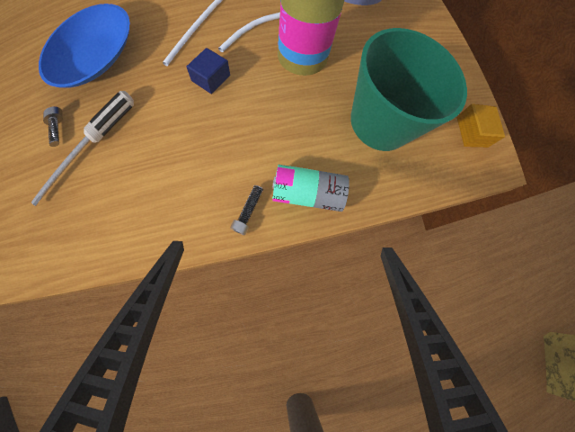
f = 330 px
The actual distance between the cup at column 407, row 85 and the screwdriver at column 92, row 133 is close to 25.3 cm.
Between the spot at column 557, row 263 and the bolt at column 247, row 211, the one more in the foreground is the bolt at column 247, row 211.
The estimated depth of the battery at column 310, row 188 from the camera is 21.6 cm.
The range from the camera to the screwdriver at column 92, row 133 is 22.3 cm.
